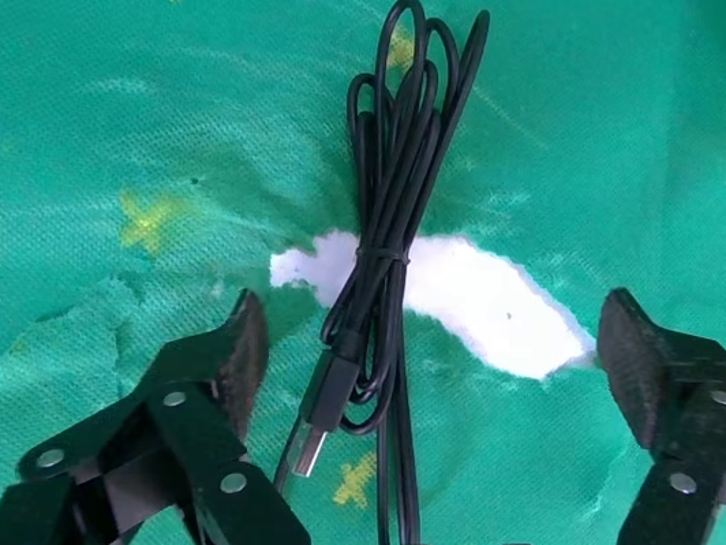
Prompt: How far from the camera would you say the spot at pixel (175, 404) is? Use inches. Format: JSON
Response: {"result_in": 4.1}

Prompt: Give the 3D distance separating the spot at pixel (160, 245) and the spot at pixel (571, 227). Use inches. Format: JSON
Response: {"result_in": 4.6}

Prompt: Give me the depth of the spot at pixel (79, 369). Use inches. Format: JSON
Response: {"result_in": 5.8}

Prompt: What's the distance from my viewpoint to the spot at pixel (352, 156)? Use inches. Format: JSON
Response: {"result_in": 6.5}

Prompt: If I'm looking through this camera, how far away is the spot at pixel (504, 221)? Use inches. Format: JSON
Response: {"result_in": 6.9}

